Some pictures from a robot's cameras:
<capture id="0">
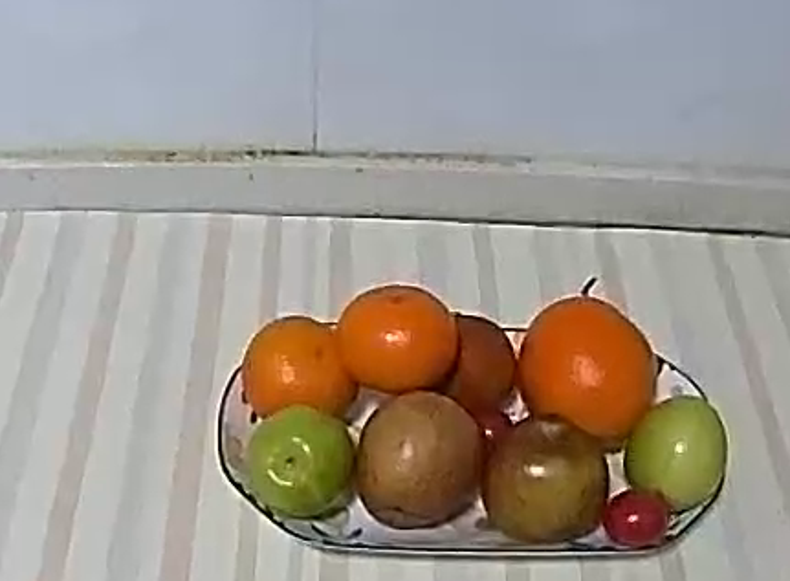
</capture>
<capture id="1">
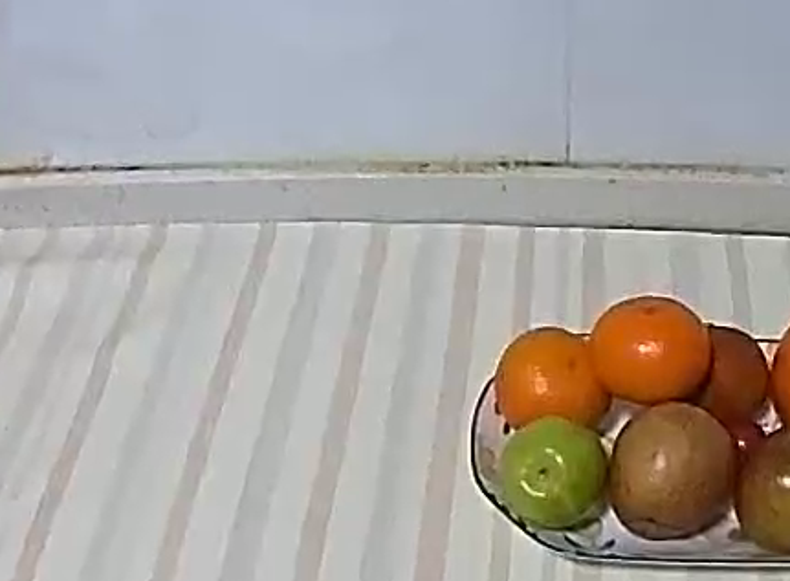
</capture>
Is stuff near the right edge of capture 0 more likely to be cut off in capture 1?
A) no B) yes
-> B
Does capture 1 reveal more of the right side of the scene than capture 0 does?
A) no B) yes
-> A
